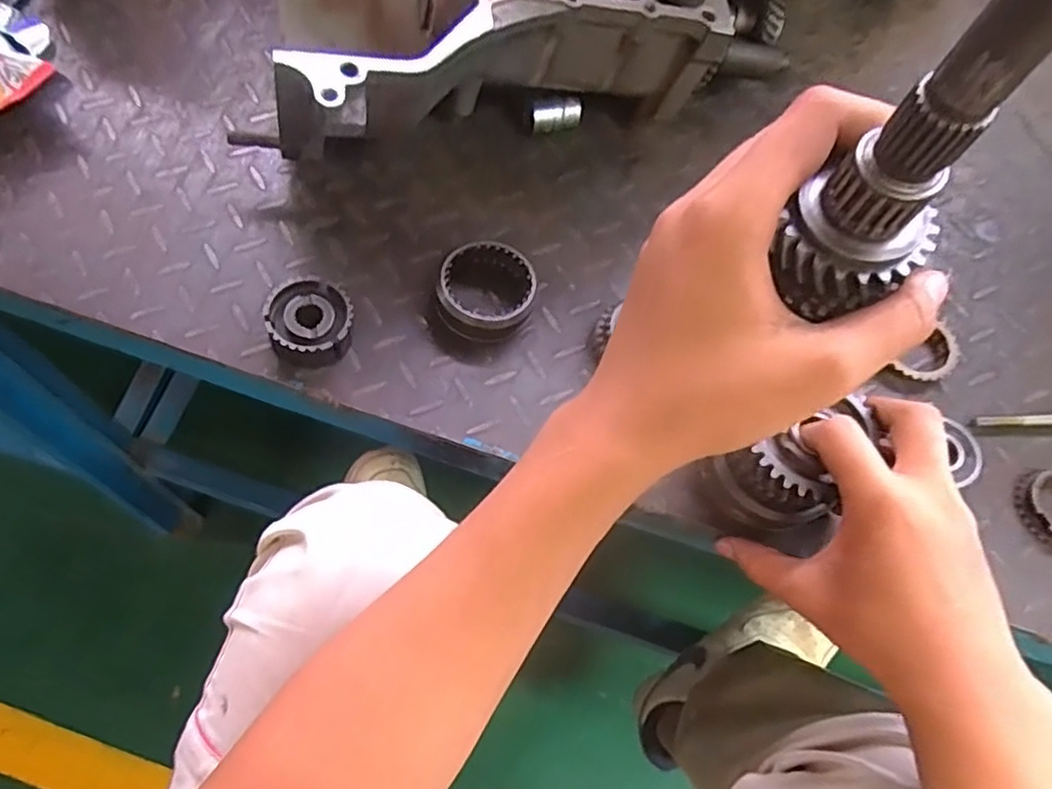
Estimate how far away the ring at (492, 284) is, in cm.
43.5
